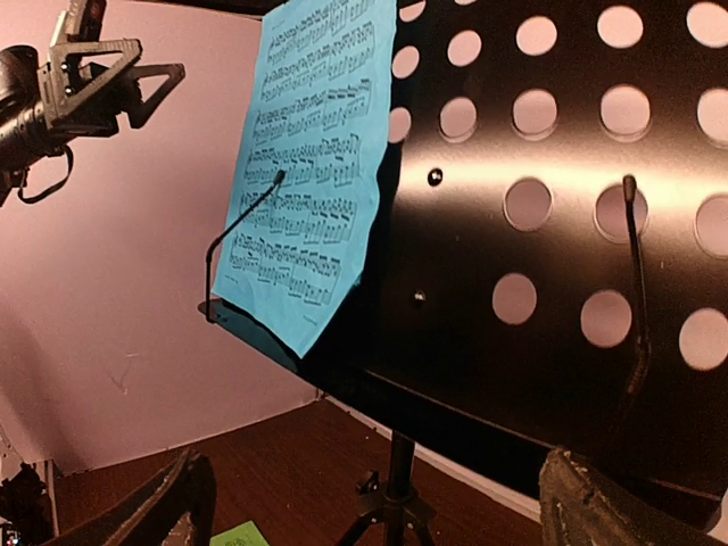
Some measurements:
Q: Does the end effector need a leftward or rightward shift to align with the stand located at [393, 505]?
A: Pretty sure it's right.
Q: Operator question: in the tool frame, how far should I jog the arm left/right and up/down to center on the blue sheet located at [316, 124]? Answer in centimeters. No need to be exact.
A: Move 4 centimeters left and 8 centimeters up.
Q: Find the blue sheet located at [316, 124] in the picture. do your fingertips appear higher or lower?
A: In the picture, the fingertips appear lower than the blue sheet located at [316, 124].
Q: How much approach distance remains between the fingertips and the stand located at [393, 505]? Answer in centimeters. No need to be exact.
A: 12 centimeters forward.
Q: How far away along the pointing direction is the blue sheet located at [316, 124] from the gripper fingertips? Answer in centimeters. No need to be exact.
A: Approx. 22 centimeters.
